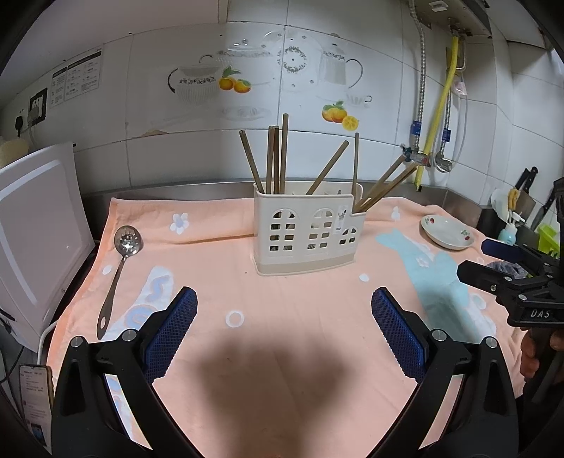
Input: Of point (325, 156) and point (153, 291), which one is farther from the camera?
[A] point (153, 291)
[B] point (325, 156)
Output: B
Input: What's the straight distance from point (132, 72) over to point (296, 260)?
[A] 98.8 cm
[B] 50.4 cm
Output: B
Input: What's the as-the-crow-flies distance from point (415, 186) to point (386, 153)?
[A] 22.6 cm
[B] 15.9 cm
Output: B
Input: What distance separates point (415, 186) from the camera?
[A] 40.8 cm
[B] 57.5 cm
[C] 114.5 cm
[D] 81.2 cm
Output: B
Input: I want the one farther from the camera, point (386, 153) or point (132, 72).
[A] point (386, 153)
[B] point (132, 72)
Output: A
Input: I need to know if point (296, 260) is closer than 30 cm to the camera.
[A] Yes
[B] No
Output: B
